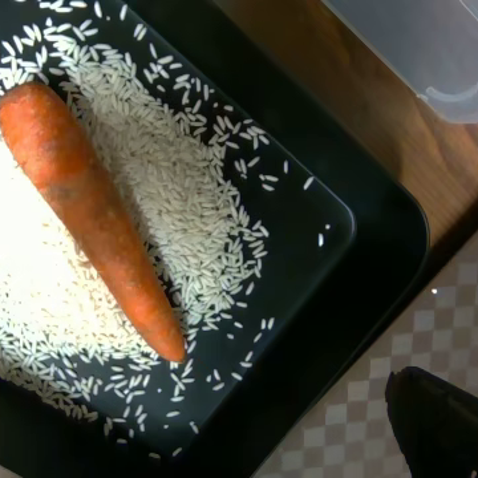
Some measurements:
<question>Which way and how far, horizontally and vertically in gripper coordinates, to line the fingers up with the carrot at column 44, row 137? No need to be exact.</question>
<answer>0.05 meters to the left, 0.04 meters up</answer>
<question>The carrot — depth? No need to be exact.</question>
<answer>roughly 0.16 meters</answer>
